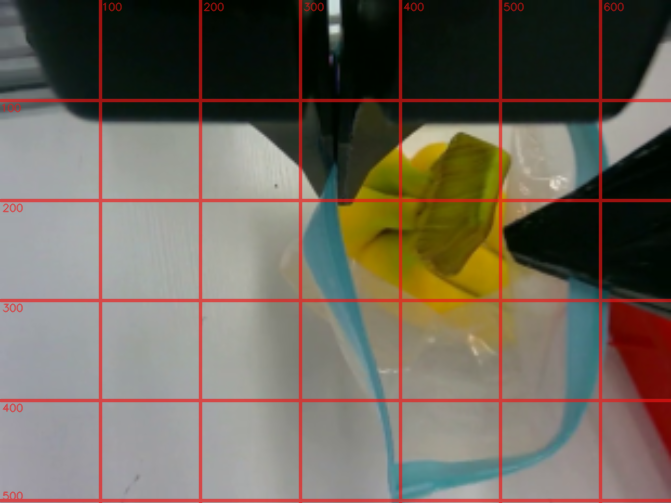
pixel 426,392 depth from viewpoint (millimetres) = 327
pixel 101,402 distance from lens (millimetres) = 299
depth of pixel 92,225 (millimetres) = 321
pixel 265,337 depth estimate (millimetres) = 316
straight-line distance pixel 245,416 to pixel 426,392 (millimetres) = 142
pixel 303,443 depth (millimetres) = 305
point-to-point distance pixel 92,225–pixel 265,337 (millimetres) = 163
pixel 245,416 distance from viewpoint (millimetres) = 306
